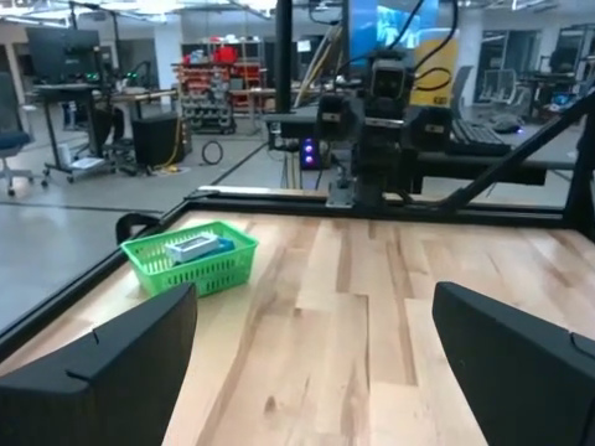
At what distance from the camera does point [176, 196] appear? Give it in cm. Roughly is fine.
377 centimeters
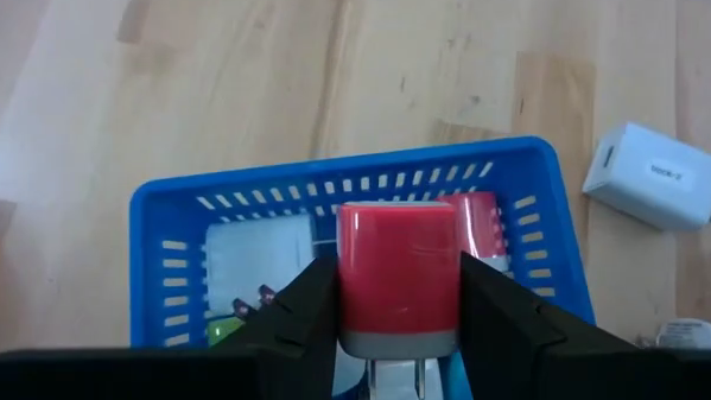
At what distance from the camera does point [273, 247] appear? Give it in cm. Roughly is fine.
16 centimeters
